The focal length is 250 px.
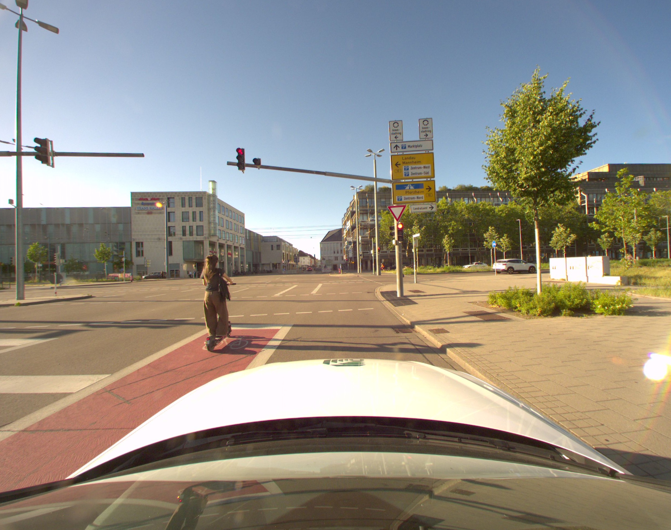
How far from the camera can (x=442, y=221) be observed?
2247 inches

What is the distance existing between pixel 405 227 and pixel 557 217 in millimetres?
44596

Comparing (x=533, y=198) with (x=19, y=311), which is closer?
(x=533, y=198)

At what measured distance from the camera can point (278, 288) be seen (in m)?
17.4

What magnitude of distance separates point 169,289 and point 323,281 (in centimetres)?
1165

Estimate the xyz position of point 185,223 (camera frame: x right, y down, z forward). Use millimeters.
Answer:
(-37729, -9544, 61257)

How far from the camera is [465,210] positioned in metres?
55.0

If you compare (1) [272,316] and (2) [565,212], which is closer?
(1) [272,316]

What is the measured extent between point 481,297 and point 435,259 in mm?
65982

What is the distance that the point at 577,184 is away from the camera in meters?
6.86

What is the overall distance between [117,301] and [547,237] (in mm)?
84600

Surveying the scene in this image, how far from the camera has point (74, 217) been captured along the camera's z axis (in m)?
59.5

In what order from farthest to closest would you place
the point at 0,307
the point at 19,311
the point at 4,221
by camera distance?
the point at 4,221 → the point at 0,307 → the point at 19,311

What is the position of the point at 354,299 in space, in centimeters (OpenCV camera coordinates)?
(63, 154, 1090)

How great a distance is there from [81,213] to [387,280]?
76677 mm

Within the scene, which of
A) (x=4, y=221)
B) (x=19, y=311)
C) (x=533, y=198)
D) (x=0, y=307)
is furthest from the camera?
(x=4, y=221)

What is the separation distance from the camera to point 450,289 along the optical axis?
12.8 meters

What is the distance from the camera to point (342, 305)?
935 centimetres

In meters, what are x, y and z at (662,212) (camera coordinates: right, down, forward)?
(79.89, -12.55, 62.20)

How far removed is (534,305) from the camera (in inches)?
248

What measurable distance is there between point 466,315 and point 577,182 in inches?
187

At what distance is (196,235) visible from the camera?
61612 mm
